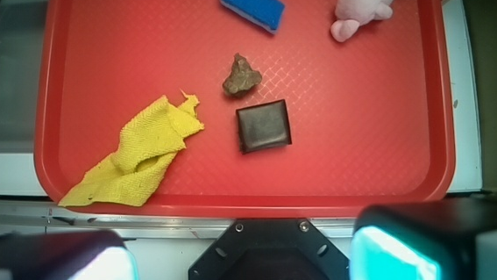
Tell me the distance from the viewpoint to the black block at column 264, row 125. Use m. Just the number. 0.279
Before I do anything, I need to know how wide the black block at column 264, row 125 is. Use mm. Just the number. 49
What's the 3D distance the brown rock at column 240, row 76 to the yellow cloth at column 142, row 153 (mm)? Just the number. 119
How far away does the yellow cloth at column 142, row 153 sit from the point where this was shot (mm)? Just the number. 274
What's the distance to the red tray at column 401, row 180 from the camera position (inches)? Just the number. 11.6
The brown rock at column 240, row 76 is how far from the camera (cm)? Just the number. 28.1
